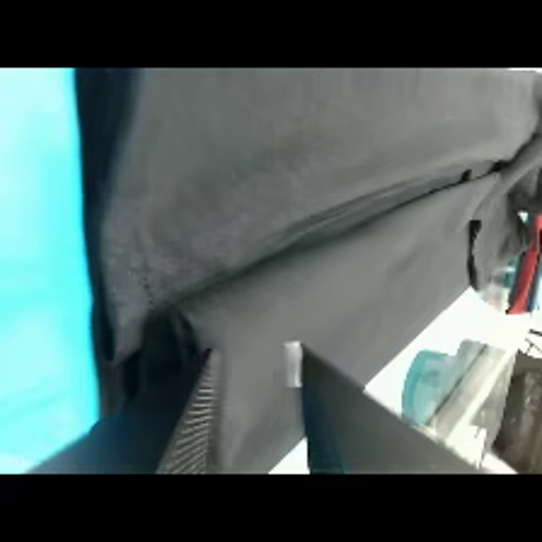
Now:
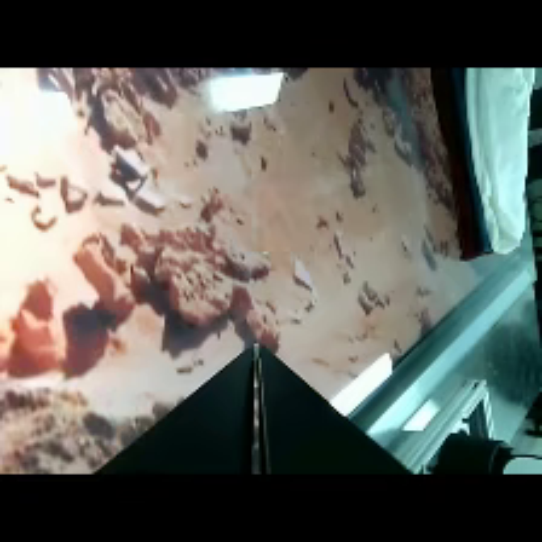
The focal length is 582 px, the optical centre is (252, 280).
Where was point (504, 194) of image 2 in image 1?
out of view
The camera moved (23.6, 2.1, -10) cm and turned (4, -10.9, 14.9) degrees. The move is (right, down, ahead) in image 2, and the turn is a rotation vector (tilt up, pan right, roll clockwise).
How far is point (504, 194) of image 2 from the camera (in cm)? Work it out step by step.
In image 1: out of view, so can't triangulate
Depth ≈ 89.6 cm
